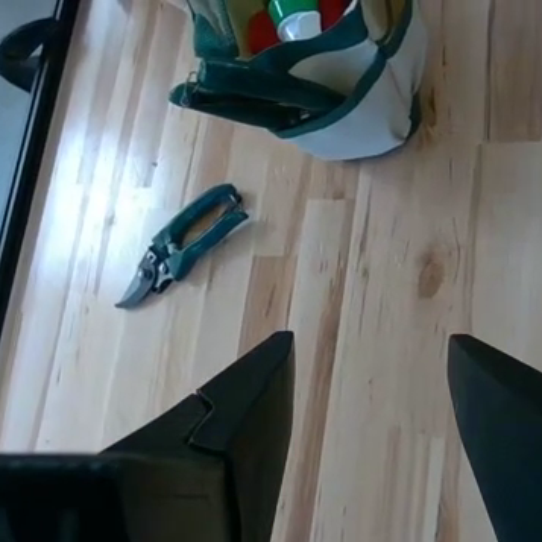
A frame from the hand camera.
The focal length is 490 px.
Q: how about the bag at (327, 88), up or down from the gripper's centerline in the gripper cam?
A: up
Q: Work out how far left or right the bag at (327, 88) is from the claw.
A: 0.4 inches to the left
